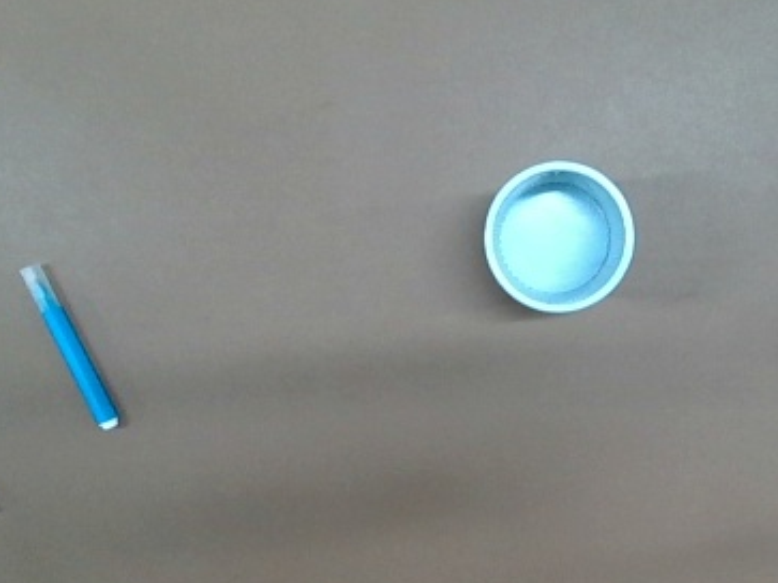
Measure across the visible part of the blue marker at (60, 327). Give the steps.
Physical span ≈ 13.2 cm
Edges: (31, 267), (111, 428)
Span in pixels = √((111 - 31)² + (428 - 267)²) = 180 px
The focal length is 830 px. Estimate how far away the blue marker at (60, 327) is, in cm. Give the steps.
Distance from the camera = focal length × physical span / span in pixels = 830 × 13.2 / 180 = 60.9 cm
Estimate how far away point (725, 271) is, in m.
0.59
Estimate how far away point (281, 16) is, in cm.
56.8
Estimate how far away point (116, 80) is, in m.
0.58
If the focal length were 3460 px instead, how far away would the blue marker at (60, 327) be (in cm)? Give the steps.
Distance from the camera = focal length × physical span / span in pixels = 3460 × 13.2 / 180 = 253.7 cm
